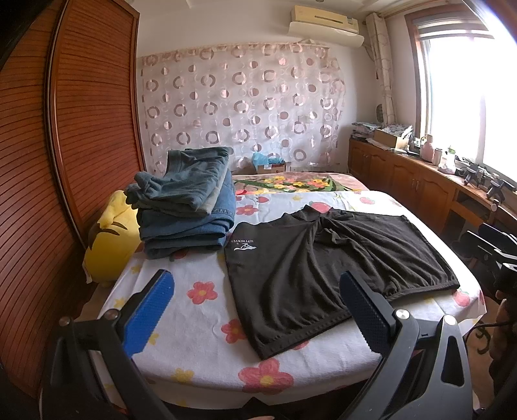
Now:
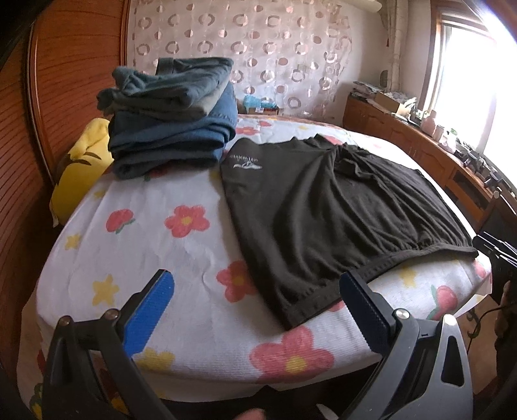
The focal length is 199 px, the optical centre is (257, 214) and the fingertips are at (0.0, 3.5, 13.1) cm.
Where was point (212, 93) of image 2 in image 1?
[212, 192]
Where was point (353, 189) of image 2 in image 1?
[329, 256]
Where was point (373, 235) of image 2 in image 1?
[334, 295]
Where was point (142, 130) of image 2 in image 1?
[164, 226]
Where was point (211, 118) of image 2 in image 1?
[213, 215]
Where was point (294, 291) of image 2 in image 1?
[266, 337]
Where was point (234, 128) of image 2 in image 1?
[232, 219]
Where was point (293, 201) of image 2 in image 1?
[276, 275]
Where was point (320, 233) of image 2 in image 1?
[293, 297]
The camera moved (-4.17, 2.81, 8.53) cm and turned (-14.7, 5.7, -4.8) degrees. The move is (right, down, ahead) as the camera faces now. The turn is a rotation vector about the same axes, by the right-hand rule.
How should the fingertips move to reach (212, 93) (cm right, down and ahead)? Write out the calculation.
Same point in image 1: (212, 192)
Lens distortion: too large to triangulate
Estimated depth: about 21.6 cm
Right of the camera: about -5.7 cm
Down from the camera: about -15.6 cm
From the fingertips = (right, down, depth) - fingertips = (-5.7, -15.6, 21.6) - (0.0, 3.5, 13.1) = (-5.7, -19.1, 8.5) cm
Between the fingers? no
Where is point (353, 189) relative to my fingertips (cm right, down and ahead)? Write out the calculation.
Same point in image 1: (329, 256)
Lens distortion: too large to triangulate
Estimated depth: about 22.9 cm
Right of the camera: about 12.3 cm
Down from the camera: about -3.2 cm
From the fingertips = (right, down, depth) - fingertips = (12.3, -3.2, 22.9) - (0.0, 3.5, 13.1) = (12.3, -6.7, 9.8) cm
Between the fingers? no
